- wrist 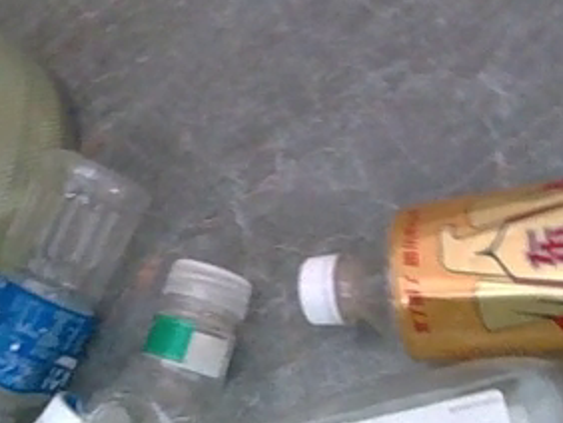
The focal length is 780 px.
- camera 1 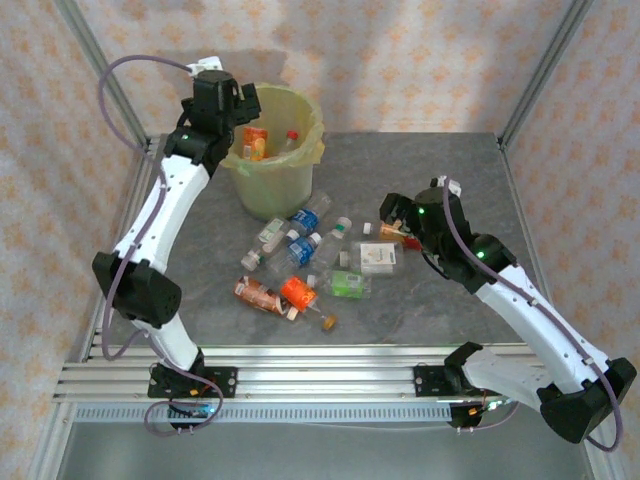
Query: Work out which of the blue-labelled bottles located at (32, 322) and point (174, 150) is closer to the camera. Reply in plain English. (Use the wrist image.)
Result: Checking the blue-labelled bottles located at (32, 322) against point (174, 150), the one with less depth is the blue-labelled bottles located at (32, 322).
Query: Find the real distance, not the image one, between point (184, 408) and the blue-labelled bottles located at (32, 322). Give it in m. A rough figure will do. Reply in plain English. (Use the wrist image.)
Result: Measured point to point, point (184, 408) and the blue-labelled bottles located at (32, 322) are 0.09 m apart.
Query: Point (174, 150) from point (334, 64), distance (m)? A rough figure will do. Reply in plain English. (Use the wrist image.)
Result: Measured in 3D, the distance from point (174, 150) to point (334, 64) is 0.11 m.
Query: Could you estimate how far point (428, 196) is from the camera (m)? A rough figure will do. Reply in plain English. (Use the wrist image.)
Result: Judging by eye, point (428, 196) is 0.38 m from the camera.
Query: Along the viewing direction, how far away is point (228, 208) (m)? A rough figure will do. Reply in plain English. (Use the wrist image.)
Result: The camera is separated from point (228, 208) by 0.42 m.
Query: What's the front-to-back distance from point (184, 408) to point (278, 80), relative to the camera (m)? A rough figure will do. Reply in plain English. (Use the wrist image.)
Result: The depth offset of point (278, 80) relative to point (184, 408) is 0.09 m.
